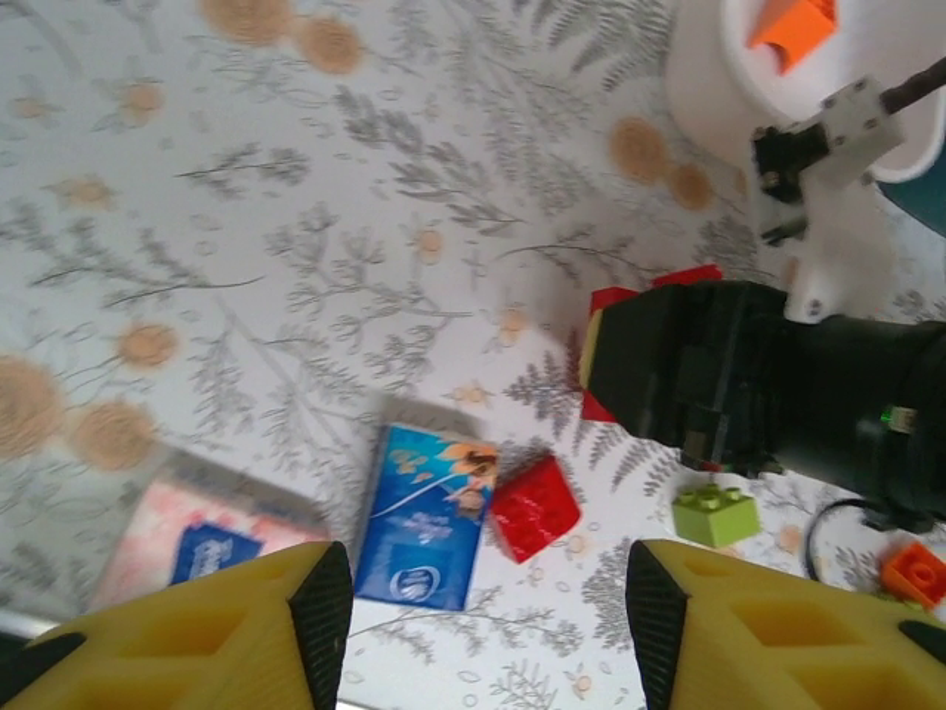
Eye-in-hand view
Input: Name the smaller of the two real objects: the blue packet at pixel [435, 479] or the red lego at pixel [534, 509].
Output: red lego
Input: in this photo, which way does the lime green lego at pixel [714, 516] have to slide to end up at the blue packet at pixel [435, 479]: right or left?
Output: left
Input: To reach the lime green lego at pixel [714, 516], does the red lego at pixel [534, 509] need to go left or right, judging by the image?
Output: right
